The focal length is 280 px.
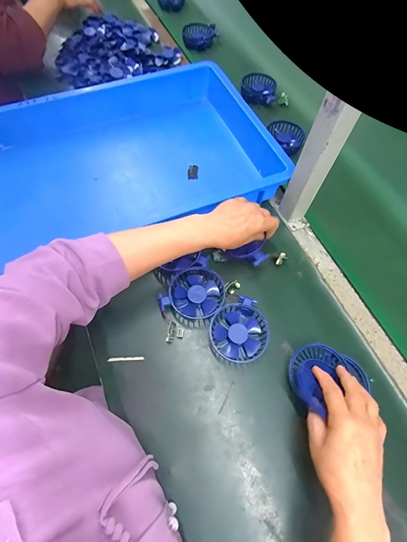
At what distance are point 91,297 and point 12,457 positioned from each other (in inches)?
7.29

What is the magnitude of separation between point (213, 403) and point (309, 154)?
15.42 inches

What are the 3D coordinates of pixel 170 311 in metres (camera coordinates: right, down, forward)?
(-0.054, 0.066, 0.462)

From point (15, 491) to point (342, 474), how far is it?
295 mm

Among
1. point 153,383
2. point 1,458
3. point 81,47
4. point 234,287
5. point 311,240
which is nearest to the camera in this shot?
point 1,458

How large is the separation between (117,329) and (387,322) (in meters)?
0.501

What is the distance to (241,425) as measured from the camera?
0.401 m

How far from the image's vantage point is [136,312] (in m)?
0.468

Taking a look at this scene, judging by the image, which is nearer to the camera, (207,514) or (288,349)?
(207,514)

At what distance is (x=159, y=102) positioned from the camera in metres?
0.659

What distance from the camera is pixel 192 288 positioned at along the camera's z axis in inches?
18.13

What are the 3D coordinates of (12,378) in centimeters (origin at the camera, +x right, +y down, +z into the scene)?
(-14.6, 8.2, 21.6)

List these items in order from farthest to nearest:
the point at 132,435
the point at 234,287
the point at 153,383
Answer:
the point at 234,287 > the point at 153,383 > the point at 132,435

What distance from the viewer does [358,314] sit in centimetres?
46.7

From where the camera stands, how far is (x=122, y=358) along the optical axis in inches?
16.93

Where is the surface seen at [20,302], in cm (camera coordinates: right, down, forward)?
(-16.1, 2.8, 24.9)

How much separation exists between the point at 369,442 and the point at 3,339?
14.65 inches

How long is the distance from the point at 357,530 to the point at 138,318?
1.178 ft

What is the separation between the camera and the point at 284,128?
63.5cm

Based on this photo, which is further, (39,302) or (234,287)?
(234,287)

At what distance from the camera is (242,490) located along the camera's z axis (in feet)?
1.215

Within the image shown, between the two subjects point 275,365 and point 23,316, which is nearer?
point 23,316

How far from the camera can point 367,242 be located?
57.2 centimetres
